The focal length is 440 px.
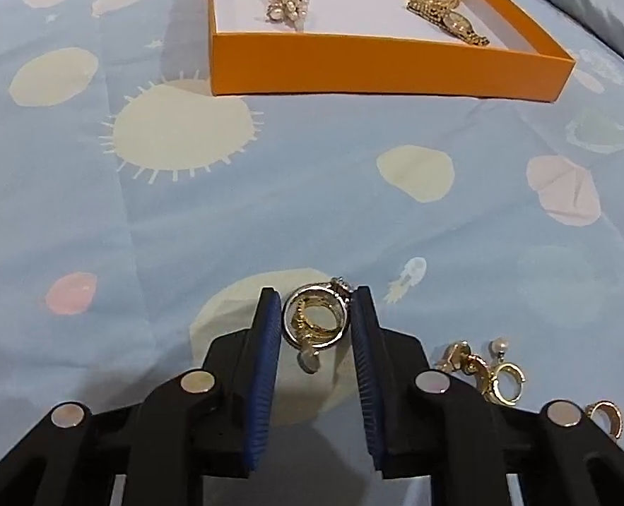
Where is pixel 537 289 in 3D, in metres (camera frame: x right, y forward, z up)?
(0.085, 0.151, -0.016)

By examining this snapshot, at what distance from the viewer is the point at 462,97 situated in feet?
0.70

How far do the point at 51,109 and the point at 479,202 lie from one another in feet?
0.64

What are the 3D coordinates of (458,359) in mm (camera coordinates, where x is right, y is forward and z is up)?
(46, 131, -35)

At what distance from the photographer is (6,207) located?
0.14 metres

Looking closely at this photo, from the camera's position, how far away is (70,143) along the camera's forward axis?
160mm

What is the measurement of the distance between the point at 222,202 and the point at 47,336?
7.8 centimetres

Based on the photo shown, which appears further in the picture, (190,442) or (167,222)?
(167,222)

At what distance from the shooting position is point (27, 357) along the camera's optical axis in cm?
11.2

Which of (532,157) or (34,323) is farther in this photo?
(532,157)

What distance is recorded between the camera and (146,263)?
0.450ft

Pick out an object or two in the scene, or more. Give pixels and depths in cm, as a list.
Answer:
- gold watch [455,25]: 25.3 cm
- gold earring [314,329]: 13.3 cm
- orange box [385,75]: 19.2 cm

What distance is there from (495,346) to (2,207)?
0.19 meters

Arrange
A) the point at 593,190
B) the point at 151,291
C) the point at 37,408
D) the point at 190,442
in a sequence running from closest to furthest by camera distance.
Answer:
the point at 190,442
the point at 37,408
the point at 151,291
the point at 593,190

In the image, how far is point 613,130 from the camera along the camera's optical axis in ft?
0.73

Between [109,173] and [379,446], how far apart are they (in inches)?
5.40

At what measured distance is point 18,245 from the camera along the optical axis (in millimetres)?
131

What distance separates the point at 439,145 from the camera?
18.7 cm
